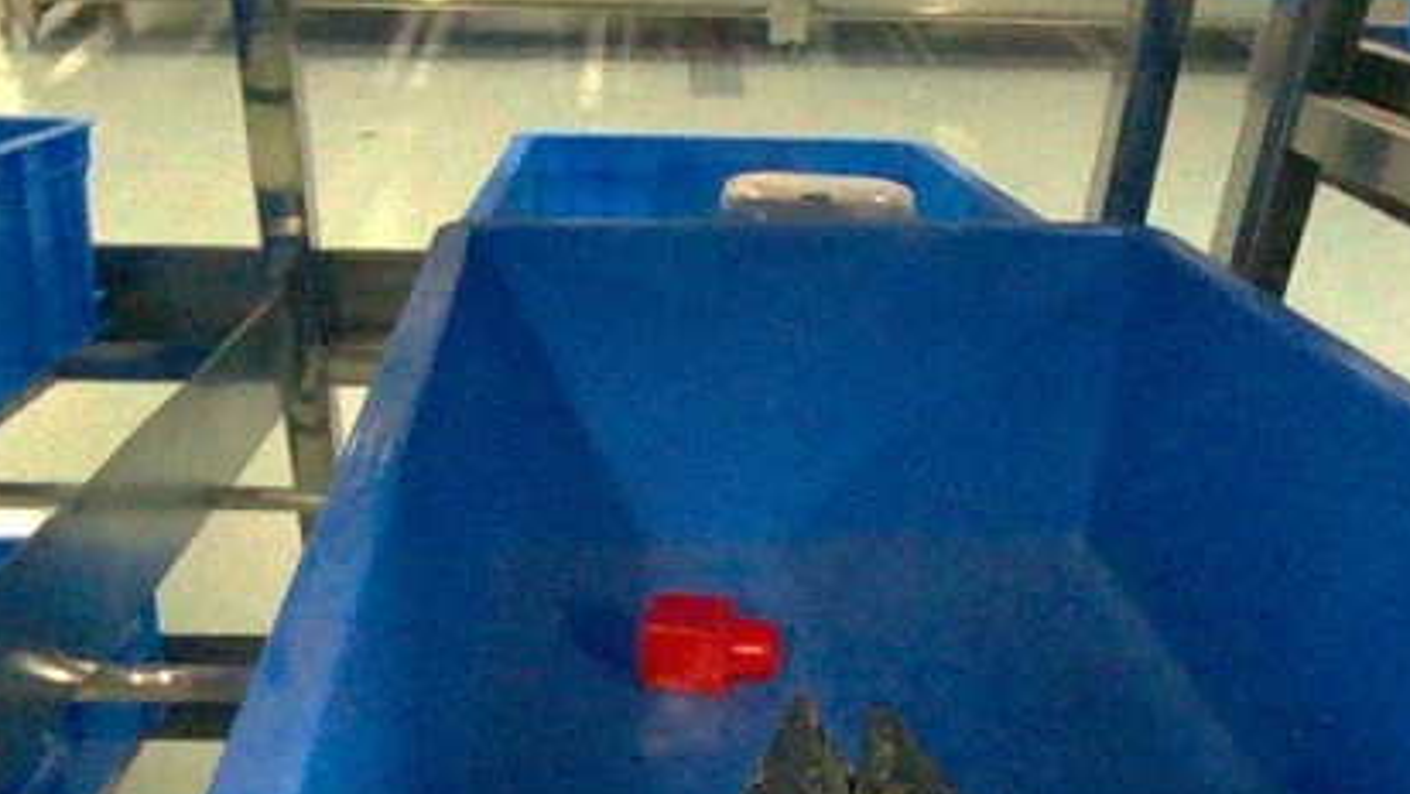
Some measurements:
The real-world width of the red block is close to 43 mm.
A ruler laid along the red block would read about 62 mm.
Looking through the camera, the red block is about 579 mm away.
